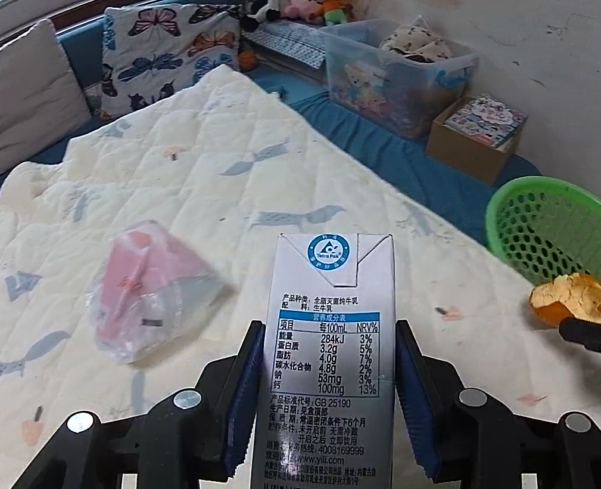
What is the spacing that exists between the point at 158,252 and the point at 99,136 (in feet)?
1.007

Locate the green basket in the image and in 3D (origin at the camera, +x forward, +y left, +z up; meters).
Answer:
[565,232], at (0.462, -0.410, 0.017)

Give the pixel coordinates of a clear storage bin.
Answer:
(399, 70)

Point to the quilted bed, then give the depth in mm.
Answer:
(207,166), 403 mm

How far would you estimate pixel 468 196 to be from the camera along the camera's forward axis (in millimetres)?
820

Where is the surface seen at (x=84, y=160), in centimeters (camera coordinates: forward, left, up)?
(41.8, 28.9, 10.9)

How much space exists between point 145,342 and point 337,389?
16.8cm

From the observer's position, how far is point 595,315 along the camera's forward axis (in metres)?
0.184

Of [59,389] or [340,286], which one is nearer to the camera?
[340,286]

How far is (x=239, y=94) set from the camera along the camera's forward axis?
0.498 m

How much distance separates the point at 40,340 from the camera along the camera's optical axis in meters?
0.251

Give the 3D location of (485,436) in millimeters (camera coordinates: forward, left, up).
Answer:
(61, -37, -40)

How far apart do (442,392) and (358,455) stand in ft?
0.106

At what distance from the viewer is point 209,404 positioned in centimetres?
7.8

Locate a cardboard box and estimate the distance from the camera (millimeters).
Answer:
[481,130], 883 millimeters

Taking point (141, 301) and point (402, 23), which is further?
point (402, 23)

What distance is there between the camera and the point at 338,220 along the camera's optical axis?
33.7 cm

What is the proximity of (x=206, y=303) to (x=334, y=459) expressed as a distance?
7.22 inches

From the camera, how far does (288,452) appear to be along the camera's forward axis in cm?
9.4

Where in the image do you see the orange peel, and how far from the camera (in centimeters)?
(572,298), 19.7 centimeters

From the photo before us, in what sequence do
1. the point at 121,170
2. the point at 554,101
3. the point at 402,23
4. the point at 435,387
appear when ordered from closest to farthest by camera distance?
the point at 435,387 < the point at 121,170 < the point at 554,101 < the point at 402,23

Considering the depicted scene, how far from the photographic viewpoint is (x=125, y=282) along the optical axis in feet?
0.776
